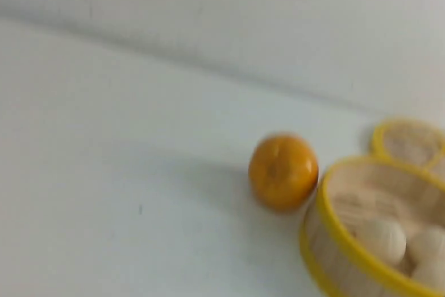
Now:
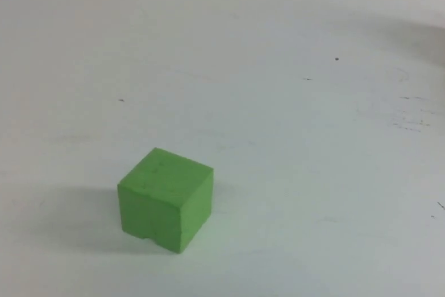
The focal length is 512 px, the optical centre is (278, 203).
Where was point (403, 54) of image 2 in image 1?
[197, 201]
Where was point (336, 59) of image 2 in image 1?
[138, 211]
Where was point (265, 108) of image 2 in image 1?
[68, 274]
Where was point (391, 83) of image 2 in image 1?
[184, 235]
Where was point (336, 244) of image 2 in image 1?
out of view
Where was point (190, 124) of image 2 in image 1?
out of view
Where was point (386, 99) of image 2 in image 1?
[178, 253]
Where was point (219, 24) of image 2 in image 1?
[27, 177]
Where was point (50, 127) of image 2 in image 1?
out of view
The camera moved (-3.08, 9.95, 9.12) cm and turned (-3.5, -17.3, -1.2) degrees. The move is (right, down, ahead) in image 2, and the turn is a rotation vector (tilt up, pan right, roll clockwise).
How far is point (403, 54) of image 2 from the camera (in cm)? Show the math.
Match in image 1: (197, 201)
Lens distortion: small
Corrected for the turn = (197, 201) rotated by (3.5, 17.3, 1.2) degrees = (353, 169)
Disparity in y = 169 - 54 = 115 px
Pixels from centre = 169 - 203 = -34 px
Depth = (focal length × move down - pixels from centre × move ahead) / disparity = (512 × 9.95 - (-34) × 9.12) / 115 = (5094.4 - (-310.08)) / 115 = 5404.48 / 115 = 47.0 cm
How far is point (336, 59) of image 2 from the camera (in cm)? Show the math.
Match in image 1: (138, 211)
Lens distortion: small
Corrected for the turn = (138, 211) rotated by (3.5, 17.3, 1.2) degrees = (296, 178)
Disparity in y = 178 - 59 = 119 px
Pixels from centre = 178 - 203 = -25 px
Depth = (focal length × move down - pixels from centre × move ahead) / disparity = (512 × 9.95 - (-25) × 9.12) / 119 = (5094.4 - (-228)) / 119 = 5322.4 / 119 = 44.7 cm
